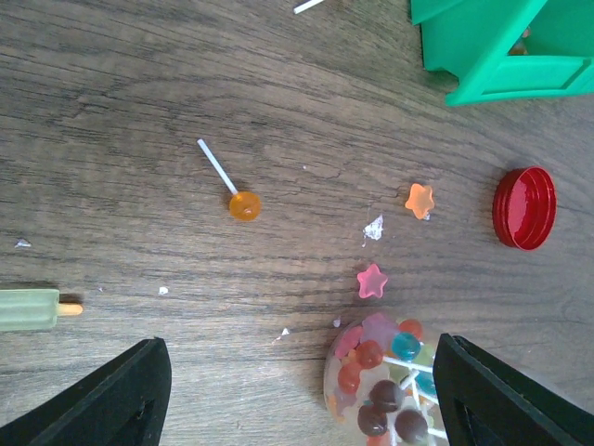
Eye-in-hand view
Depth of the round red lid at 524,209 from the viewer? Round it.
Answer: approx. 29 centimetres
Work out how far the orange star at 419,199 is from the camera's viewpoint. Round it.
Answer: approx. 23 centimetres
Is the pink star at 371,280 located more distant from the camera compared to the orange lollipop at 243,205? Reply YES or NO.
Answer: YES
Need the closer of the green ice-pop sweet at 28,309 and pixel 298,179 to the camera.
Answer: the green ice-pop sweet at 28,309
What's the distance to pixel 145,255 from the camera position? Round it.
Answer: approx. 16 centimetres
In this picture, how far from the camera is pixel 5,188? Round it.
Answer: approx. 13 centimetres
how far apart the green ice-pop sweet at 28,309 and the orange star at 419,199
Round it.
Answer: approx. 21 centimetres
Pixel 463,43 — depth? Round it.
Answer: approx. 19 centimetres
